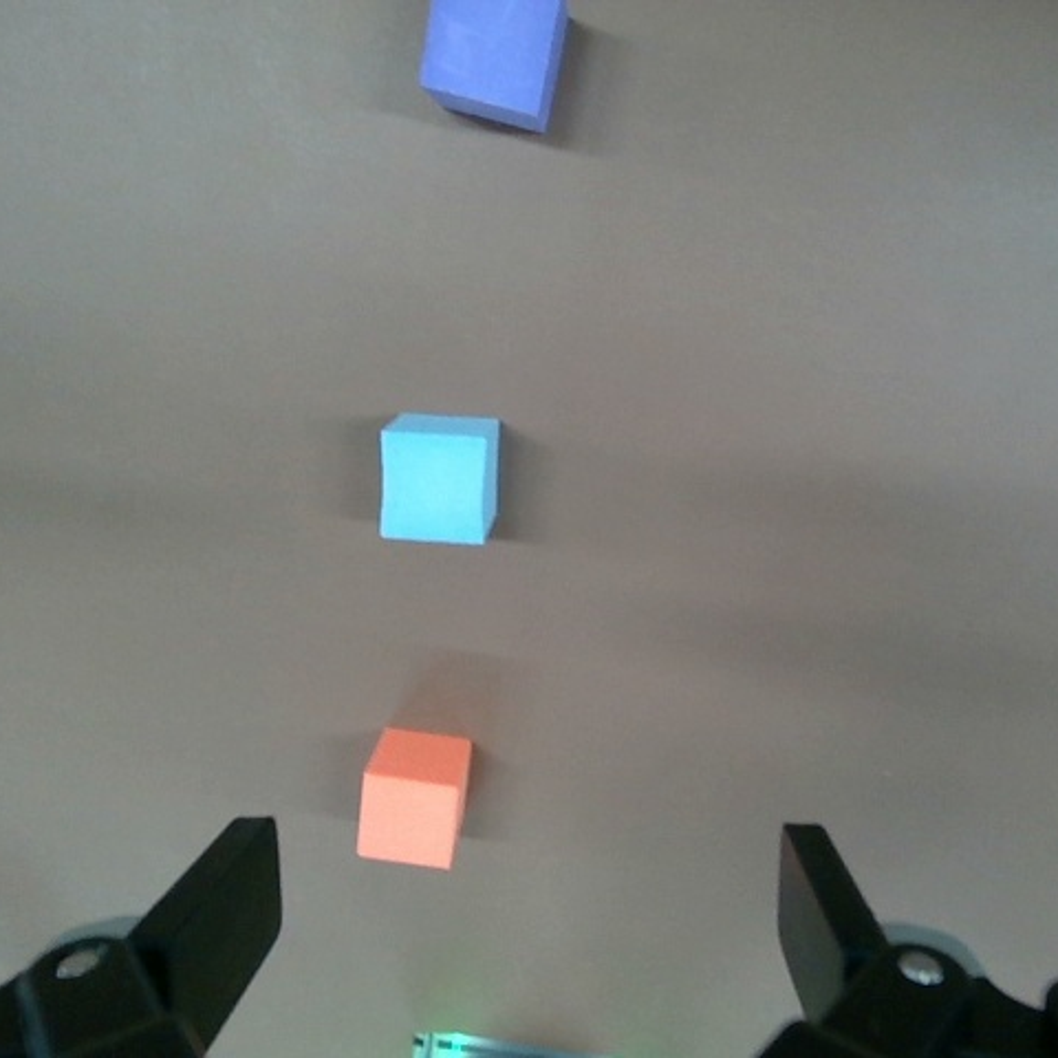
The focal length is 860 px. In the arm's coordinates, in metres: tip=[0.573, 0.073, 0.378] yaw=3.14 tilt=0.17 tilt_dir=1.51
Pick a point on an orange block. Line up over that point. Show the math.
Orange block: at (419, 770)
Where the gripper would land: (575, 456)
Offset right in the picture ≈ -0.104 m
Offset up in the picture ≈ -0.198 m
Picture right, in the arm's axes = (cos(yaw), sin(yaw)) = (cos(3.14), sin(3.14)) = (-1.000, 0.002)
Picture up, in the arm's axes = (-sin(yaw), cos(yaw)) = (-0.002, -1.000)
Move = offset right * picture right + offset up * picture up = -0.104 * (-1.000, 0.002) + (-0.198) * (-0.002, -1.000) = (0.104, 0.198) m
New position = tip + move = (0.573, 0.073) + (0.104, 0.198) = (0.677, 0.271) m
Length of the move = sqrt(0.104^2 + 0.198^2) = 0.224 m
Lined up already (within 0.02 m)? 0.224 >= 0.02, so no
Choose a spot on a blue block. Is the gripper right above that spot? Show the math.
Blue block: at (492, 54)
Where the gripper would land: (575, 456)
Offset right in the picture ≈ -0.035 m
Offset up in the picture ≈ 0.212 m
Picture right, in the arm's axes = (cos(yaw), sin(yaw)) = (cos(3.14), sin(3.14)) = (-1.000, 0.002)
Picture up, in the arm's axes = (-sin(yaw), cos(yaw)) = (-0.002, -1.000)
Move = offset right * picture right + offset up * picture up = -0.035 * (-1.000, 0.002) + 0.212 * (-0.002, -1.000) = (0.035, -0.212) m
New position = tip + move = (0.573, 0.073) + (0.035, -0.212) = (0.608, -0.139) m
Length of the move = sqrt(0.035^2 + (-0.212)^2) = 0.215 m
Lined up (within 0.02 m)? 0.215 >= 0.02, so no
